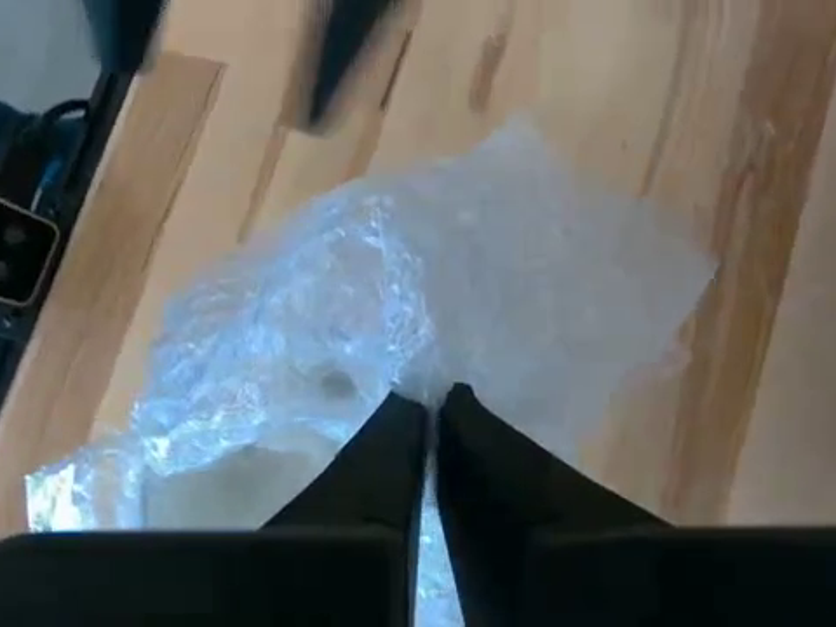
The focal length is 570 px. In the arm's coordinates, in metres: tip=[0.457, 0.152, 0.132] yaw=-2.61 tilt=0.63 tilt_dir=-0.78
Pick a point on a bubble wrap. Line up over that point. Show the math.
Bubble wrap: at (528, 312)
Going straight down, the gripper lands at: (460, 435)
Gap right in the picture ≈ 0.029 m
Gap up in the picture ≈ 0.048 m
Picture right, in the arm's axes = (cos(yaw), sin(yaw)) = (cos(-2.61), sin(-2.61)) = (-0.862, -0.507)
Picture up, in the arm's axes = (-sin(yaw), cos(yaw)) = (0.507, -0.862)
Move = gap right × picture right + gap up × picture up = 0.029 × (-0.862, -0.507) + 0.048 × (0.507, -0.862) = (-0.001, -0.056) m
Target = tip + move = (0.457, 0.152) + (-0.001, -0.056) = (0.456, 0.096) m
Distance to move = √((-0.001)² + (-0.056)²) = 0.056 m
Lined up before moving (within 0.02 m)? 0.056 ≥ 0.02, so no
